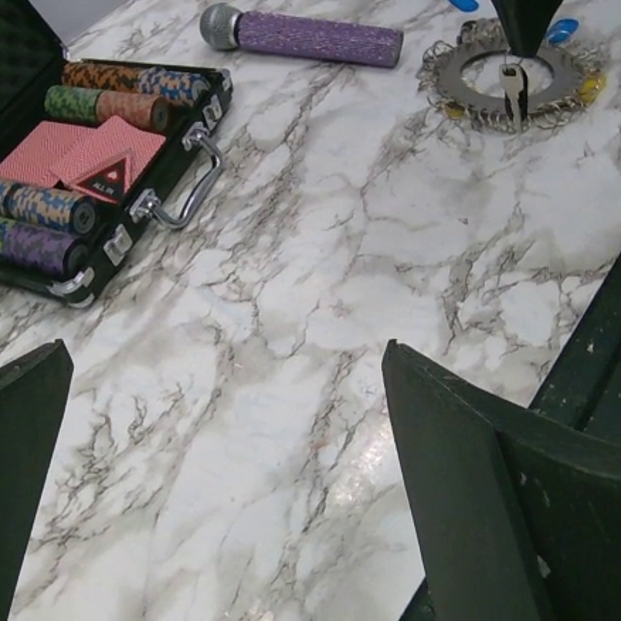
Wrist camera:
- In a mirrored copy of this image, which would be further right, the purple microphone or the silver key near <515, 81>?
[a] the silver key
[b] the purple microphone
- b
- If the purple microphone were moved slightly rightward in the frame, would it get farther from the silver key near <515, 81> in the image?
[a] yes
[b] no
- b
